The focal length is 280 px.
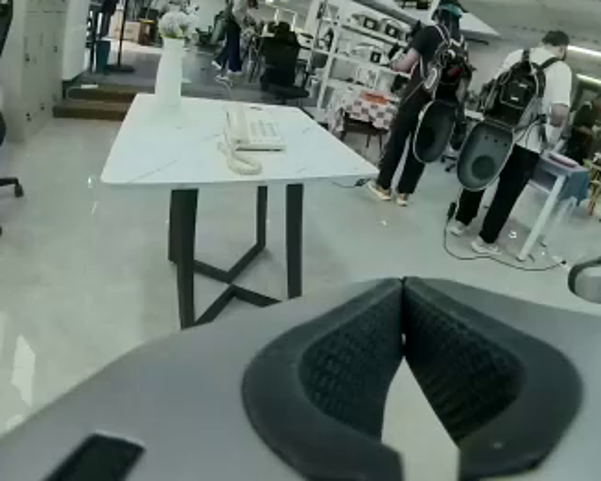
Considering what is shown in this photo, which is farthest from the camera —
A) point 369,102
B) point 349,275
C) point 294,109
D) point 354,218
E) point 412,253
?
point 369,102

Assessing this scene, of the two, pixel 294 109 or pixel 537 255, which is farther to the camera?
pixel 537 255

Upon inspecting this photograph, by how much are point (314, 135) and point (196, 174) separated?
51.8cm

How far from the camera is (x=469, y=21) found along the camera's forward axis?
11.476 feet

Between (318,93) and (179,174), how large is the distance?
139.43 inches

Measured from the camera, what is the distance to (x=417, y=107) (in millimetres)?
1834

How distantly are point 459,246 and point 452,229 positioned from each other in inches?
7.11

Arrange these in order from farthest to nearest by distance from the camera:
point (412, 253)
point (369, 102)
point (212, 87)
1. point (212, 87)
2. point (369, 102)
3. point (412, 253)

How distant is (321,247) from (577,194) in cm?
200.9

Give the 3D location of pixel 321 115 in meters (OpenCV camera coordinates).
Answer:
(0.206, -1.589, 3.378)

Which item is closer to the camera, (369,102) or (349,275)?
(349,275)

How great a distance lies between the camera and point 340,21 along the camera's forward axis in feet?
8.747

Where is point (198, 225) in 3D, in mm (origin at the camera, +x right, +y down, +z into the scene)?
(-575, -66, 1657)

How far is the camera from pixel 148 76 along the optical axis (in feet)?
10.373

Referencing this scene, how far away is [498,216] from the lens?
1.603 m

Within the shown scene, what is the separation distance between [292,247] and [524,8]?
17.398 ft

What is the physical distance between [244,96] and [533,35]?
522.5 centimetres

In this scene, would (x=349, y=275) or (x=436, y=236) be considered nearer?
(x=349, y=275)

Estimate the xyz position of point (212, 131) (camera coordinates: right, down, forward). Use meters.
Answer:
(-0.286, -0.318, 0.852)

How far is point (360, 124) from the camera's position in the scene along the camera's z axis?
8.670 feet

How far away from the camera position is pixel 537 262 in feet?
5.584

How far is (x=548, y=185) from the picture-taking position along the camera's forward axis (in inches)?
55.60

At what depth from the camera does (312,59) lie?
10.945ft
